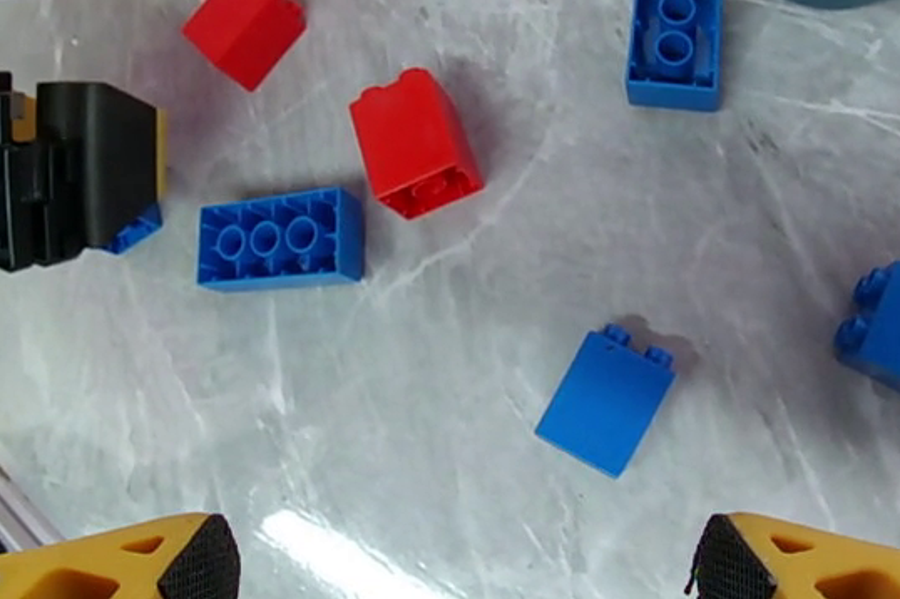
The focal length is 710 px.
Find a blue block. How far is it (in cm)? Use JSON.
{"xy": [606, 404], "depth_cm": 21.3}
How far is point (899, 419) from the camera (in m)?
0.194
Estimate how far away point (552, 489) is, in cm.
22.5
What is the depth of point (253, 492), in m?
0.257
